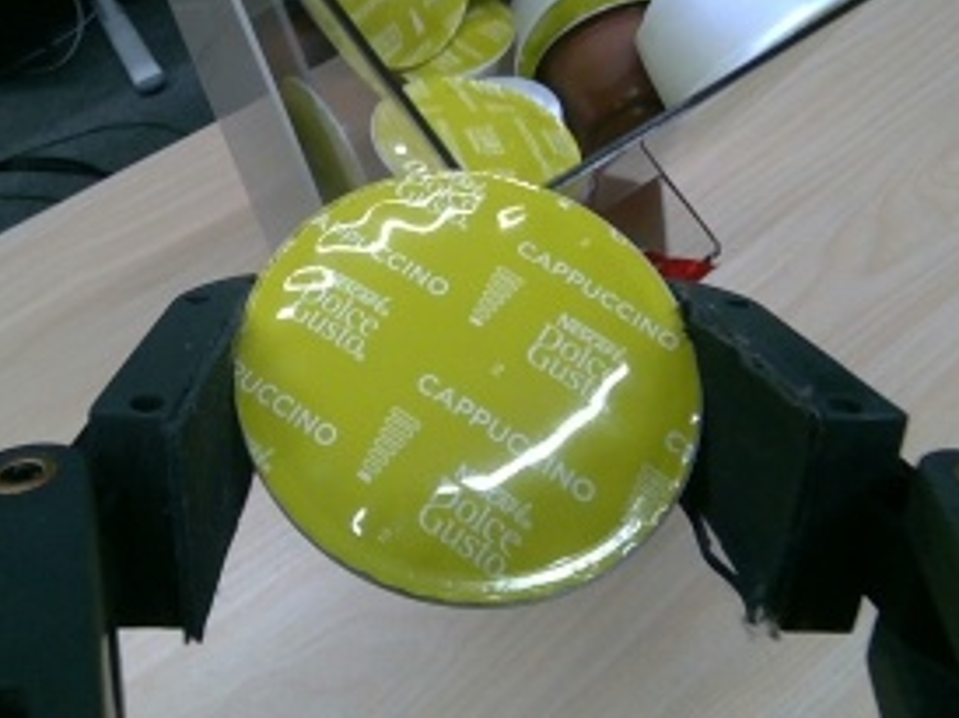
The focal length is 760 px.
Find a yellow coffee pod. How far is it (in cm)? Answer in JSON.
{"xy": [470, 376], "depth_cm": 8.3}
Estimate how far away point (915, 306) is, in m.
0.345
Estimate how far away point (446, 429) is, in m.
0.081
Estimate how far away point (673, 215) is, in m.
0.291
